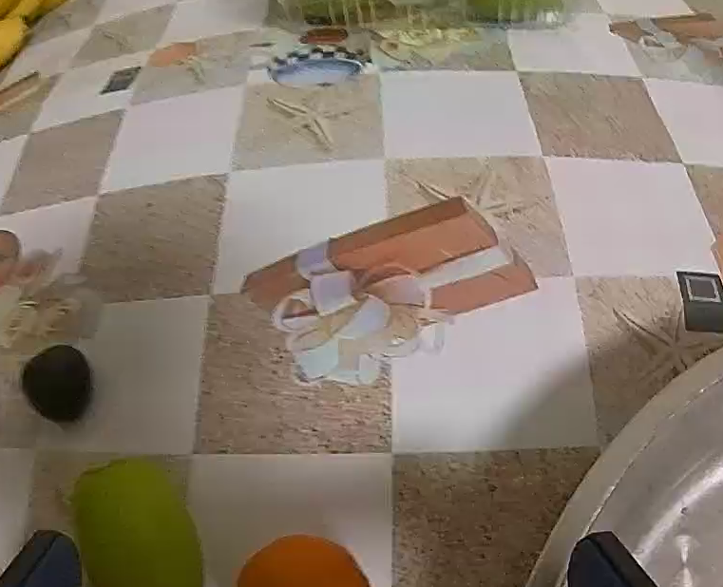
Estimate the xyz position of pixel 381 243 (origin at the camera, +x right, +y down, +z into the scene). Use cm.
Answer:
(0.7, -1.9, 21.6)

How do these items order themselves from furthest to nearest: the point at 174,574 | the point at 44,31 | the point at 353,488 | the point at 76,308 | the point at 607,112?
1. the point at 44,31
2. the point at 607,112
3. the point at 76,308
4. the point at 353,488
5. the point at 174,574

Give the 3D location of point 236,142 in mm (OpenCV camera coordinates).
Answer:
(-56, -70, 255)

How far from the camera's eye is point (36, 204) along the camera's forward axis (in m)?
0.26

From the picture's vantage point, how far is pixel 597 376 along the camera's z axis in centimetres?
18.0

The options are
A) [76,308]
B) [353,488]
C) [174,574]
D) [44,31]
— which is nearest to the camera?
[174,574]

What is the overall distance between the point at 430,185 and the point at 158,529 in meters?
0.16

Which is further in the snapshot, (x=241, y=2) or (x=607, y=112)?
(x=241, y=2)

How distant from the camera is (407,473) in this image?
17.1cm

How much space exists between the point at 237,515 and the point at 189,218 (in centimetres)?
12.5

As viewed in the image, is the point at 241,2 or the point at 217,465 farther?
the point at 241,2

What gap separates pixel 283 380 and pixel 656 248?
14.7 centimetres

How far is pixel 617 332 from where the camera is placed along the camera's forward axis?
18.7 cm

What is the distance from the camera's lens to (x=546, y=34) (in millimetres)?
280

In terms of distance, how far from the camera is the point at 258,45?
0.981 ft

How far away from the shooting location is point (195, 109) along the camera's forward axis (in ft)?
0.90

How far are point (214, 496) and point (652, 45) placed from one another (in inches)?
12.10

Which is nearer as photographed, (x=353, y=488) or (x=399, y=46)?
(x=353, y=488)

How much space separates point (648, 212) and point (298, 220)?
13.9cm

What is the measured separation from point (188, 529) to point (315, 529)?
0.128 feet

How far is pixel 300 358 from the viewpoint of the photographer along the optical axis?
19.5cm

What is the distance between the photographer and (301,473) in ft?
0.57

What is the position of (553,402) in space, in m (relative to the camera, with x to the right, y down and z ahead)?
(0.062, 0.033, 0.178)
